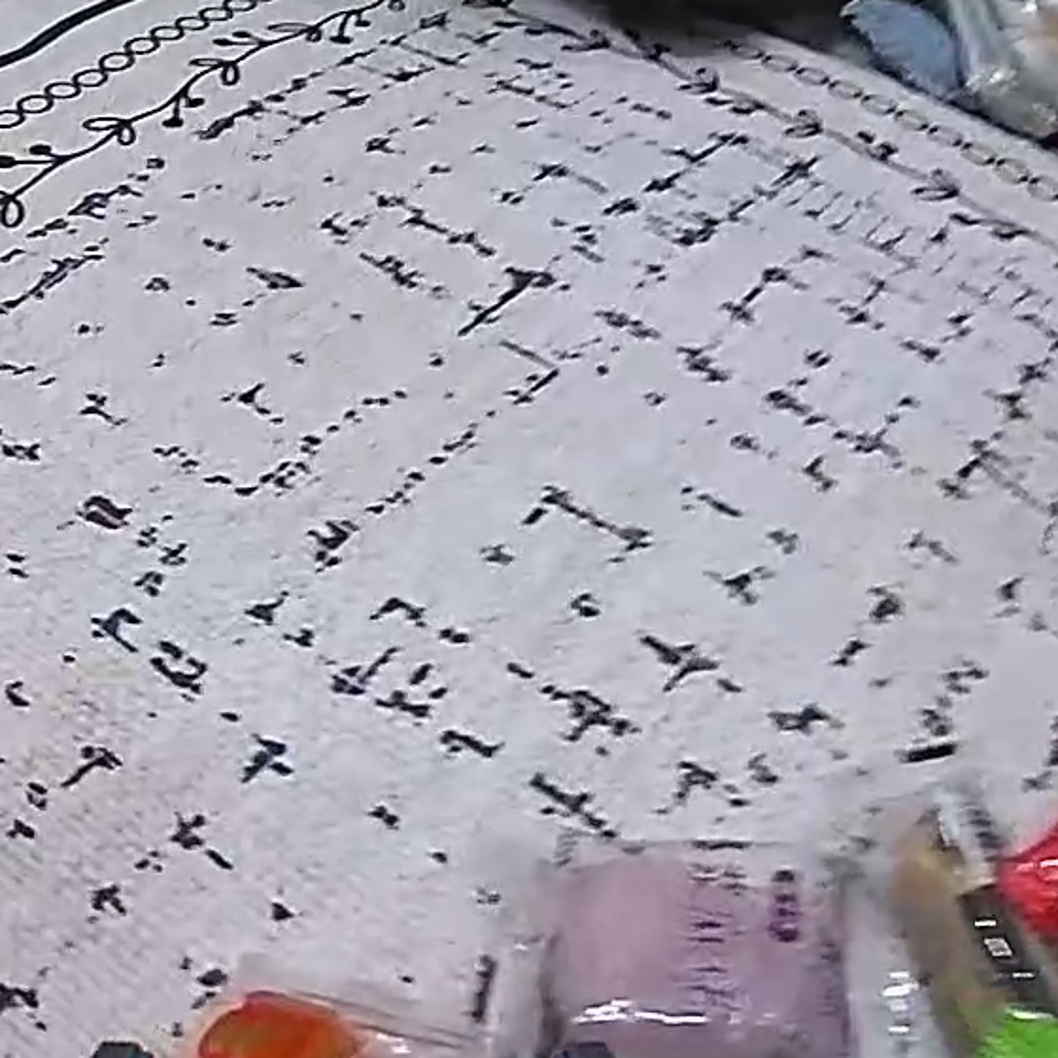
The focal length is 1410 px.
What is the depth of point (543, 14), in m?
0.397
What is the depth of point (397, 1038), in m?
0.193
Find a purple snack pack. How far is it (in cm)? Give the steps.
Position in the image: (701, 958)
Endpoints: (546, 982), (843, 982)
Span in the image = 843 - 546 = 297 px
Actual span ≈ 4.0 cm
Distance from the camera = focal length * actual span / span in the image = 1410 * 4.0 / 297 = 19.0 cm
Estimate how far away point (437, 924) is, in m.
0.207
